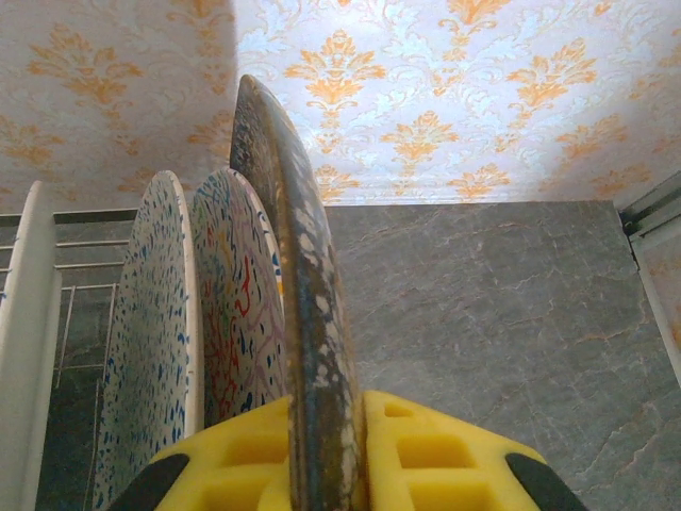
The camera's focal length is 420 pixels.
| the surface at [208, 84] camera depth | 25.2 centimetres |
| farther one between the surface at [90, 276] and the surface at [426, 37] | the surface at [90, 276] |
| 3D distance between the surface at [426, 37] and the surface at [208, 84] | 13.2 centimetres |
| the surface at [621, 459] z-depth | 33.5 centimetres |
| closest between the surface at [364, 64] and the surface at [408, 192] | the surface at [364, 64] |
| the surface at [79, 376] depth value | 31.7 centimetres |
